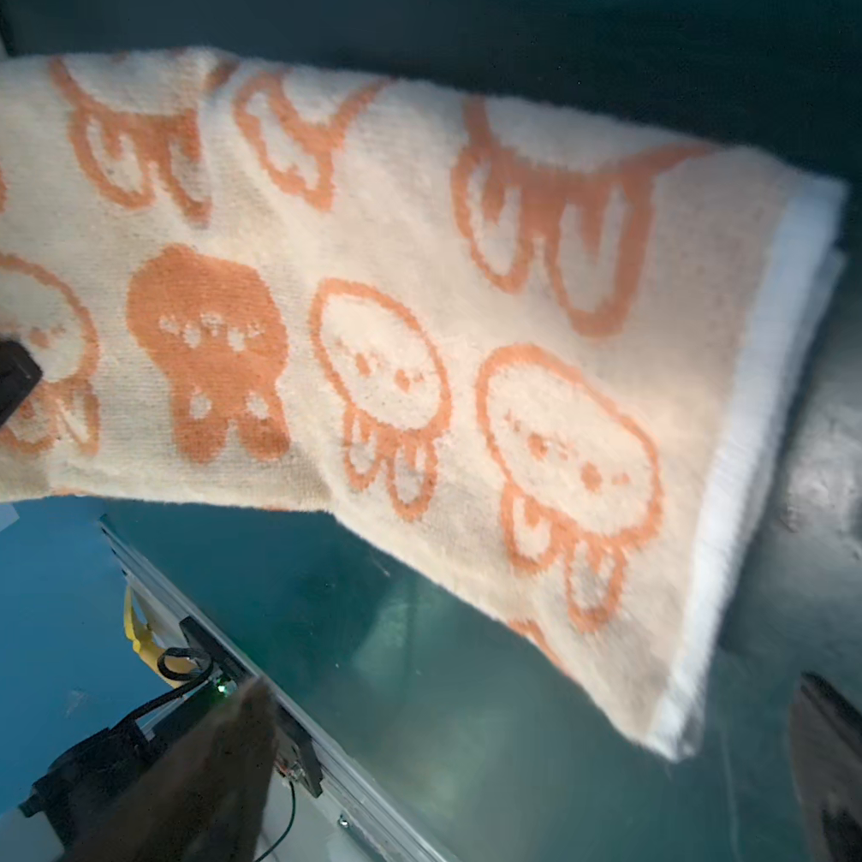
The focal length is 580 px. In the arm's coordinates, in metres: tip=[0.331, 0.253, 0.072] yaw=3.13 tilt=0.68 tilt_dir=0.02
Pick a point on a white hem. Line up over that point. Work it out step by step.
White hem: at (749, 442)
Going straight down, the gripper lands at: (642, 550)
Gap right in the image ≈ 0.017 m
Gap up in the image ≈ 0.031 m
Image right, in the arm's axes = (cos(yaw), sin(yaw)) = (cos(3.13), sin(3.13)) = (-1.000, 0.012)
Image up, in the arm's axes = (-sin(yaw), cos(yaw)) = (-0.012, -1.000)
Move = gap right × image right + gap up × image up = 0.017 × (-1.000, 0.012) + 0.031 × (-0.012, -1.000) = (-0.017, -0.031) m
Goal = tip + move = (0.331, 0.253) + (-0.017, -0.031) = (0.314, 0.222) m
Length of the move = √((-0.017)² + (-0.031)²) = 0.035 m
Lined up to begin with (within 0.02 m)? 0.035 ≥ 0.02, so no
